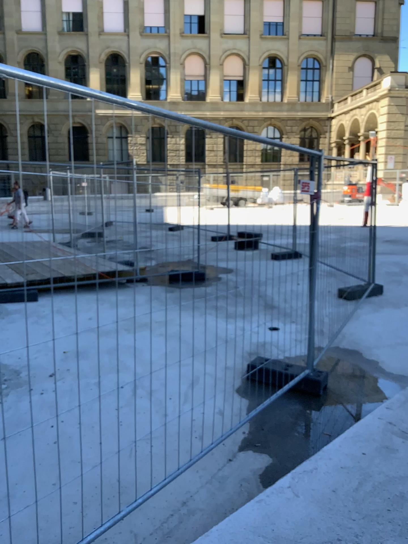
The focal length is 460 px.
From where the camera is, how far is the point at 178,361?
450cm

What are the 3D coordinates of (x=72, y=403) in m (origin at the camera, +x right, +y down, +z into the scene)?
(-1.05, 1.05, 3.62)

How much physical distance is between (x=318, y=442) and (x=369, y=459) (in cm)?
50

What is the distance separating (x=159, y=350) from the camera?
15.8 feet

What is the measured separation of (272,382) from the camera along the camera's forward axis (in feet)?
12.9

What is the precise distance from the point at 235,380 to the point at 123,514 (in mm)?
1851

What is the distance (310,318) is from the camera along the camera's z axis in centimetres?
363

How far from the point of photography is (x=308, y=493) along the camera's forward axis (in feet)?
7.58

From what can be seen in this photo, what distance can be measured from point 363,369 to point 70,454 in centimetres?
273

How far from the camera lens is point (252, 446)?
305cm

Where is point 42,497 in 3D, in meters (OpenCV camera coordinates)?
(-0.89, 1.24, 2.51)

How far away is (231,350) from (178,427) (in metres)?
1.63

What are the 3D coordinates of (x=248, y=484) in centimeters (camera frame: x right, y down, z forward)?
(25, 124, 265)

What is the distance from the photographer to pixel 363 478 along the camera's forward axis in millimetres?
2451

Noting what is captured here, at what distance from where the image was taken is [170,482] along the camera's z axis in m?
2.60

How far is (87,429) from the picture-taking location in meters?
3.21
